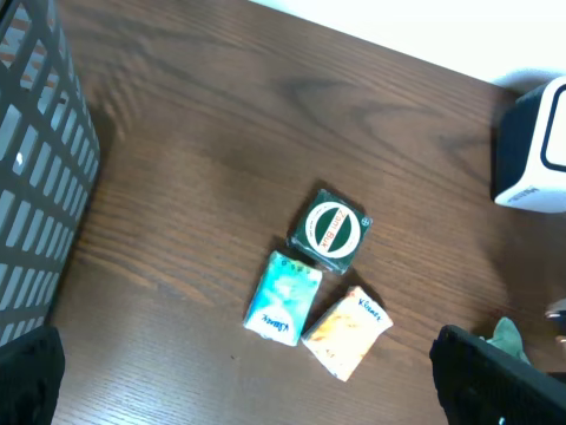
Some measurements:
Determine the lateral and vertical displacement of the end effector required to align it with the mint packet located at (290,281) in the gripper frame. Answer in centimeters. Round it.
right 4cm, down 14cm
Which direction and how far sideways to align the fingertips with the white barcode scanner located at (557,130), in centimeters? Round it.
right 31cm
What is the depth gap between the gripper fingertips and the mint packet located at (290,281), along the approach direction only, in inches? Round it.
roughly 9in
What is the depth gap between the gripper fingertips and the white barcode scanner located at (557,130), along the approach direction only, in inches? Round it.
roughly 12in
